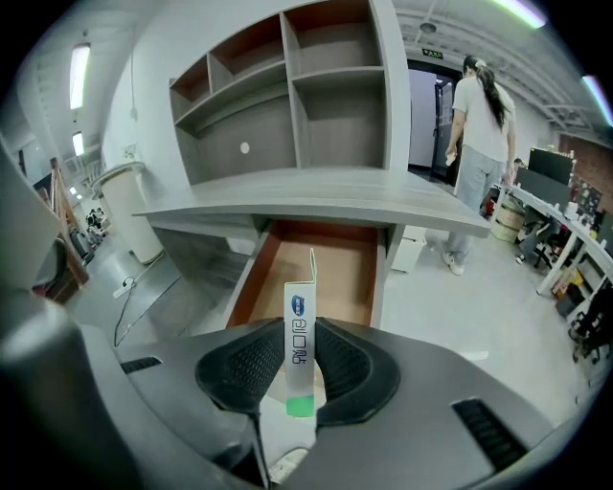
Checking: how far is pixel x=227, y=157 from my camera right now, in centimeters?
The depth is 60.5 cm.
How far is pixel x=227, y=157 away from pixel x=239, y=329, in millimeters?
It's about 795 mm.
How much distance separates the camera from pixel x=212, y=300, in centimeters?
I'd estimate 83.0 cm.
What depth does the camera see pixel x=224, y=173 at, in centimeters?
About 65.9 cm.
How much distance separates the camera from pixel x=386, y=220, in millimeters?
Looks like 113 mm.
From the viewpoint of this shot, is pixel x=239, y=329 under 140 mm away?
yep
